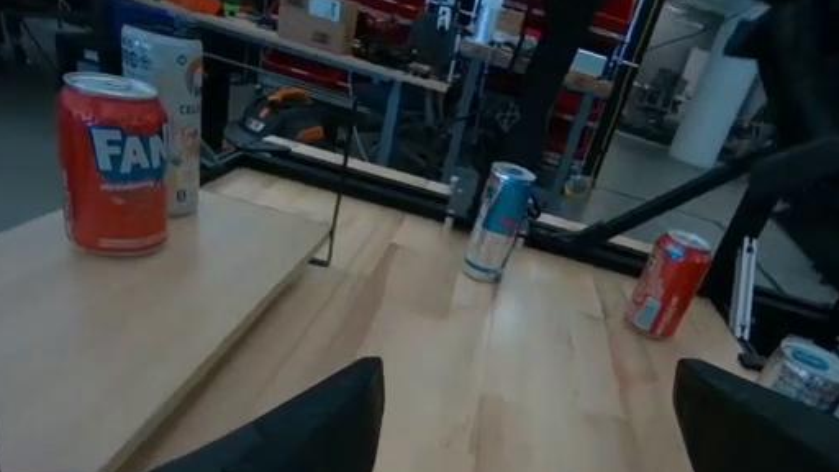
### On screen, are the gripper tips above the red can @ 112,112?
nope

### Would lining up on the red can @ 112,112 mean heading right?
nope

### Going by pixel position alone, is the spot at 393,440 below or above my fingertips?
below

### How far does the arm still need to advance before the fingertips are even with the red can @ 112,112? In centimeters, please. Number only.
27.3

